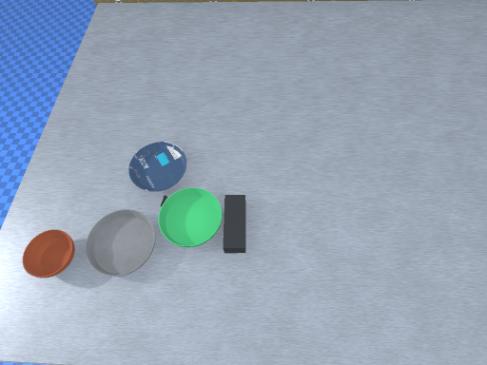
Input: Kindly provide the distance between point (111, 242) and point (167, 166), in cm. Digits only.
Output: 20.2
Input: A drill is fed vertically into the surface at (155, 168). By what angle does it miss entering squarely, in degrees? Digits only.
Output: 0
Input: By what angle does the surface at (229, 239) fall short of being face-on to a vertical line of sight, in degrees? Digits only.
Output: 0
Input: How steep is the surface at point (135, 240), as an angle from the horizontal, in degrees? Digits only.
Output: 0
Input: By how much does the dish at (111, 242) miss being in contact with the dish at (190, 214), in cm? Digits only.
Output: 1.1
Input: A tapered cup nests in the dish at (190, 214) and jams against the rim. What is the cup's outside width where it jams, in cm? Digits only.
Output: 12.6
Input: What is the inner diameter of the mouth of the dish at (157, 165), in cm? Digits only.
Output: 12.8
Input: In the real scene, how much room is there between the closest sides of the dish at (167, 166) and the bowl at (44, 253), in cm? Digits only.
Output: 16.1
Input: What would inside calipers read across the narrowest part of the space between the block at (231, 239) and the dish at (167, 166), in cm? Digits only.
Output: 11.0
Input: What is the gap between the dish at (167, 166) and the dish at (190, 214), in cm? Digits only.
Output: 2.3
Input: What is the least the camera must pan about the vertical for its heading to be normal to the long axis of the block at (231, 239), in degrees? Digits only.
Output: 90
